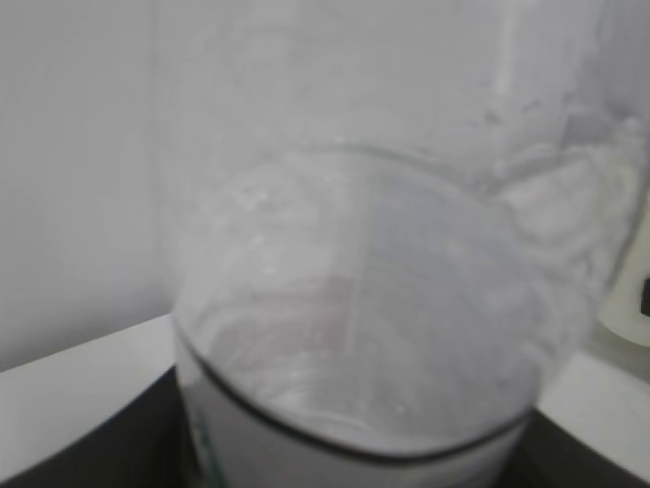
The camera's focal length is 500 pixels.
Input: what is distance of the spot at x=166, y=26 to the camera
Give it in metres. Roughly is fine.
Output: 0.25m
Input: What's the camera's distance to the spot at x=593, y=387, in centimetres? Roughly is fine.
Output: 30cm
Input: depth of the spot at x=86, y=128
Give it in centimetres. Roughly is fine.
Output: 25cm
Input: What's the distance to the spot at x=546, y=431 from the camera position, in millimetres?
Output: 77mm
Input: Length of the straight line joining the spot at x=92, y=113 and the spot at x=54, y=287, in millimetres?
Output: 99mm
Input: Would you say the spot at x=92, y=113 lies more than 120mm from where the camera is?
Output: yep
